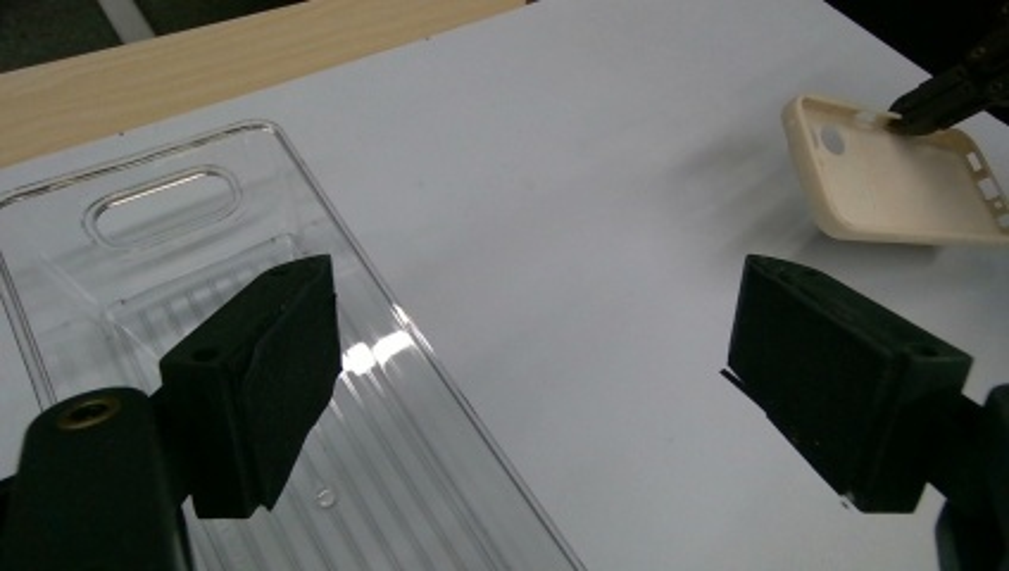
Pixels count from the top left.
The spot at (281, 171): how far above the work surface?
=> 0.045m.
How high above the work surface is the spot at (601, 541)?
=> 0.000m.
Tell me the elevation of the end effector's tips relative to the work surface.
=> 0.138m.
